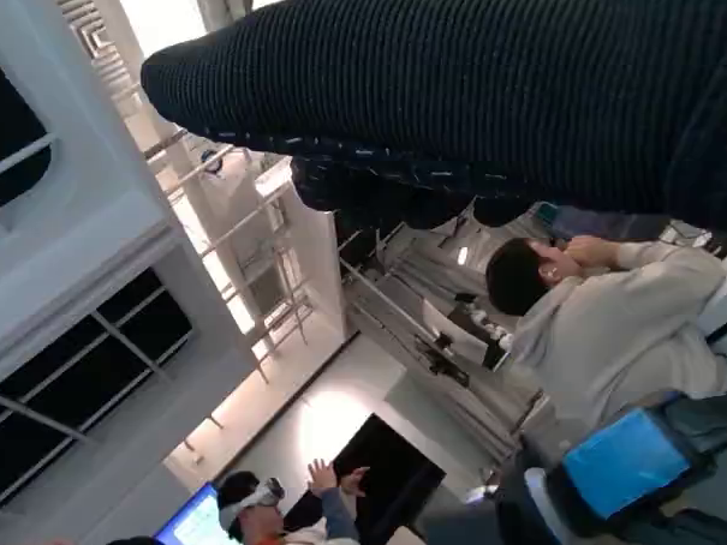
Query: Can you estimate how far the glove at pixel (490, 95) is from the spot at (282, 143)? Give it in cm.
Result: 3.3
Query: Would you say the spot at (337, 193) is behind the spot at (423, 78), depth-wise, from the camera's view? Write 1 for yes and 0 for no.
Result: 1
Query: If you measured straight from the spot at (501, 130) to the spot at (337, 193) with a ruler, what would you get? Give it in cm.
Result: 4.6
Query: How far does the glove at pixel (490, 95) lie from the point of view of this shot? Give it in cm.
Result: 5.9
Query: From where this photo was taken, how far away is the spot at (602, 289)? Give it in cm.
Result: 108.4
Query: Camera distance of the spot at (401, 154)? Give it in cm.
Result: 6.8
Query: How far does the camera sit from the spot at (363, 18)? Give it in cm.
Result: 6.4
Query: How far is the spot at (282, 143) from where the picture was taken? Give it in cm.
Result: 7.7
